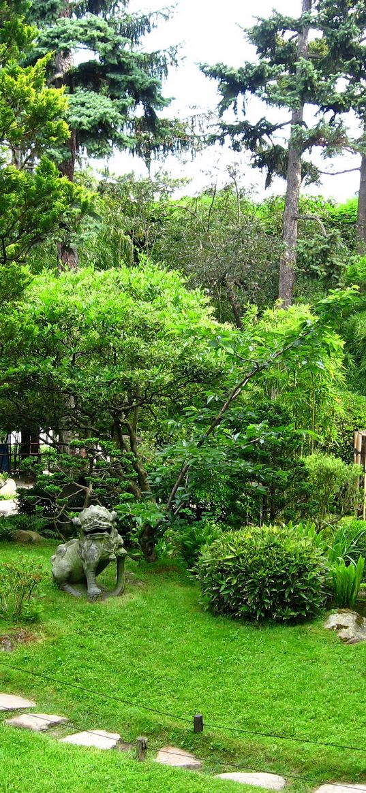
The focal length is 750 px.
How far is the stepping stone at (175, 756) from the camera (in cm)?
479.3
